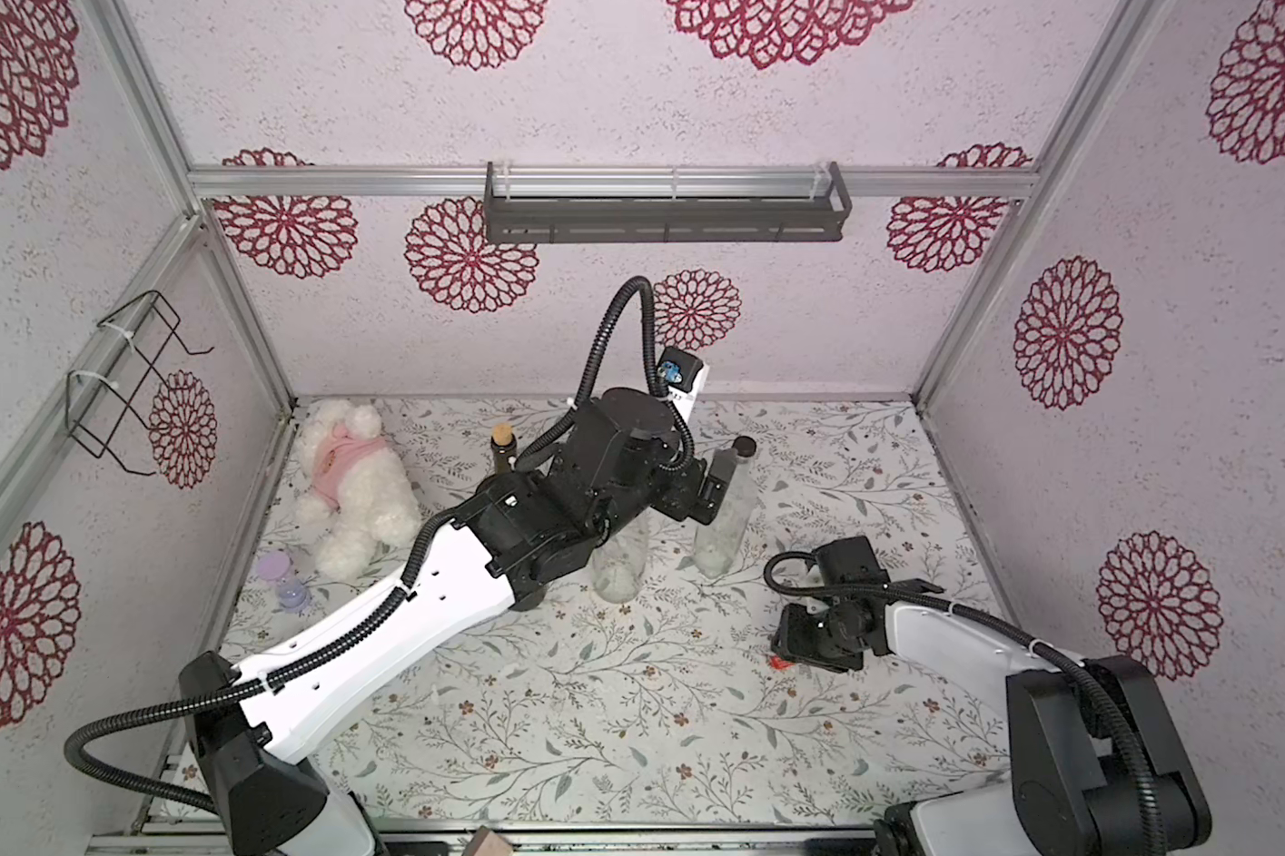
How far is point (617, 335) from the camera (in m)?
0.47
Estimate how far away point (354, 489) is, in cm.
101.7
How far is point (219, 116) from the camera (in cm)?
89.0
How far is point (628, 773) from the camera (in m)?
0.83
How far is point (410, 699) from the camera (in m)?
0.89
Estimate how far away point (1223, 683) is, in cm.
71.4
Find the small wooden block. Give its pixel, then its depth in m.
(489, 855), 0.754 m
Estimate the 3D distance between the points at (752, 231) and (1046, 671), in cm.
64.0
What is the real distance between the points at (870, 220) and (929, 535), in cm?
49.1
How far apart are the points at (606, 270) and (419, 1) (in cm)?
44.0
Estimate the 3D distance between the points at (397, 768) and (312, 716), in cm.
46.9
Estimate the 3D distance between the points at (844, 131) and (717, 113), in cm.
17.6
